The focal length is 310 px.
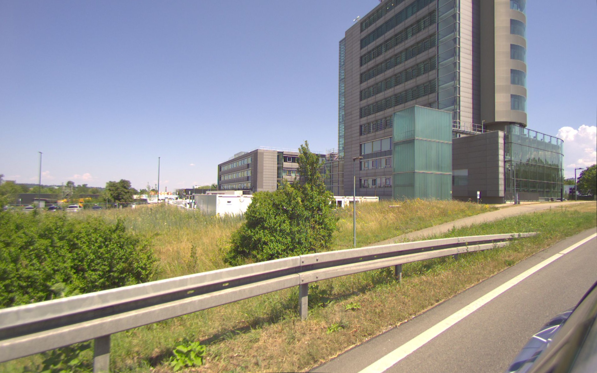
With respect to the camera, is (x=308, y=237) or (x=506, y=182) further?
(x=506, y=182)

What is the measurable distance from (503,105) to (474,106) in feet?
11.8

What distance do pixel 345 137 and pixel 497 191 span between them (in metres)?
35.4

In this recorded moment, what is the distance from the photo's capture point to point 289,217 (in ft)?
55.1

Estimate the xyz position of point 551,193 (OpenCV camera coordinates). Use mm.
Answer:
(37809, 1471, 45363)

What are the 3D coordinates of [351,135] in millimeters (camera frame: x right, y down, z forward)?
(12219, -9950, 66455)

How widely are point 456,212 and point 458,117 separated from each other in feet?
78.8

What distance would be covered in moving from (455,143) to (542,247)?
3911 centimetres

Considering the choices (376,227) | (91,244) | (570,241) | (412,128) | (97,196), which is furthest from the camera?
(97,196)

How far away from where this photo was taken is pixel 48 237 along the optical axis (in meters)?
10.3

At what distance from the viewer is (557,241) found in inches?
335

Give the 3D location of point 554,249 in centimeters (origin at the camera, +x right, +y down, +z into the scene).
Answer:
(626, 154, 743)

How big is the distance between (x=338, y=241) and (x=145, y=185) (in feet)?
201

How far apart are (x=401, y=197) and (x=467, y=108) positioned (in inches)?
885

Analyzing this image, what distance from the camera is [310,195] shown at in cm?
1656

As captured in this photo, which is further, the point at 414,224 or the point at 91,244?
the point at 414,224

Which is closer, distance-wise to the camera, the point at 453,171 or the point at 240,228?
the point at 240,228

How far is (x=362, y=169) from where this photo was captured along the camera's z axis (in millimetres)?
62877

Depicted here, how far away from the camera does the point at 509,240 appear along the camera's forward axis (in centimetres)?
738

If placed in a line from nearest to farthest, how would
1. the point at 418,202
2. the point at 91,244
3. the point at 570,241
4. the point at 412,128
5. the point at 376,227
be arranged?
the point at 570,241, the point at 91,244, the point at 376,227, the point at 418,202, the point at 412,128

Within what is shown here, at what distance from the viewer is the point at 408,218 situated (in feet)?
77.9

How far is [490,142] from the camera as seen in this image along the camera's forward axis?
38399 millimetres

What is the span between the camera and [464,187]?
41.3 meters
